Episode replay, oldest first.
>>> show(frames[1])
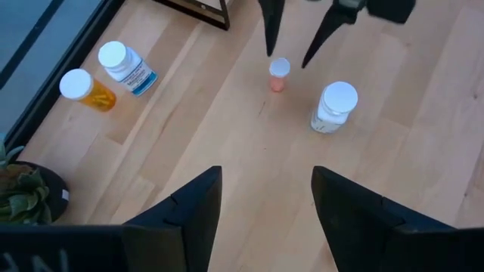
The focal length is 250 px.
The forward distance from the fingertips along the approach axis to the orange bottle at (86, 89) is 24.0 centimetres.
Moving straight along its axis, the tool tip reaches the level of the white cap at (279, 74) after 23.5 centimetres.
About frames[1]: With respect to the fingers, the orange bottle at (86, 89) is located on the left.
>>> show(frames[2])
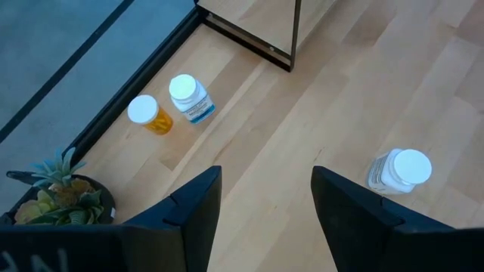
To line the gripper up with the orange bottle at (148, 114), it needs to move 14.8 centimetres left.
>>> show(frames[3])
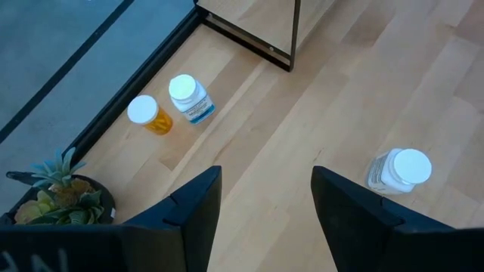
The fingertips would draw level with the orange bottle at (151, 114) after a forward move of 24.3 centimetres.
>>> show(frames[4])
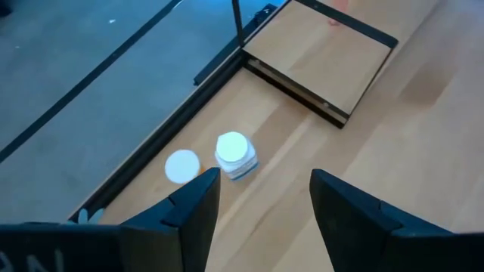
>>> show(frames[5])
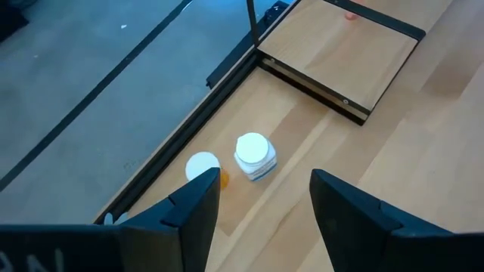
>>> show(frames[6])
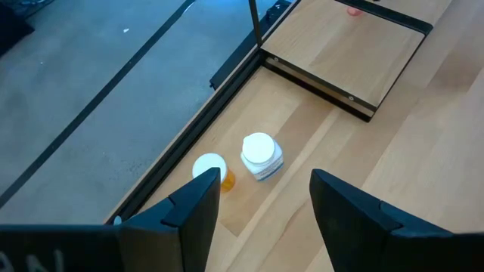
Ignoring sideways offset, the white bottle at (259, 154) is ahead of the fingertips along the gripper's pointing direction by 16.9 centimetres.
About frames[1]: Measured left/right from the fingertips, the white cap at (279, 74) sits 3.5 centimetres right.
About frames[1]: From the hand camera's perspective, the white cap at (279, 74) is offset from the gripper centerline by 2.5 centimetres up.
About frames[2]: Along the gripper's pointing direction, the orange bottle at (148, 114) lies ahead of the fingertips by 24.4 centimetres.
